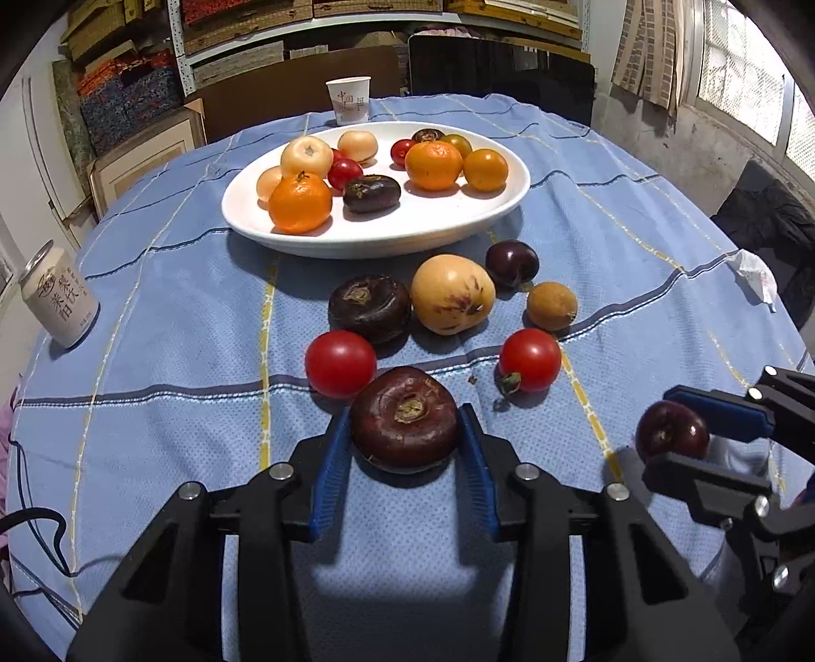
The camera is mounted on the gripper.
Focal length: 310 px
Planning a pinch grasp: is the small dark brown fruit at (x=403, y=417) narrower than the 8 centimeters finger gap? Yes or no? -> yes
